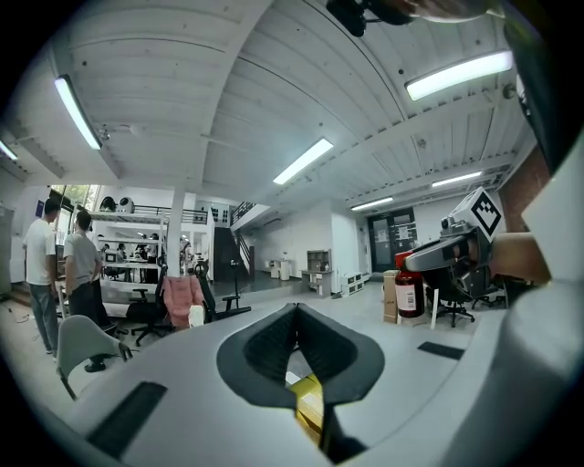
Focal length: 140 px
### Work out how far point (380, 310) is from the camera's viewpoint. Measure in metres.
It's roughly 2.36 metres from the lens.

### which is nearer, point (198, 299) or point (412, 175)
That would be point (198, 299).

### Is the gap between the camera and point (222, 269) smaller than 2 metres? True or false?
false

### Which is closest to the camera between point (307, 269) and point (245, 128)?
It's point (245, 128).

### I'd like to know the distance between point (245, 128) and point (307, 269). Measure in metres.
About 4.07 metres.

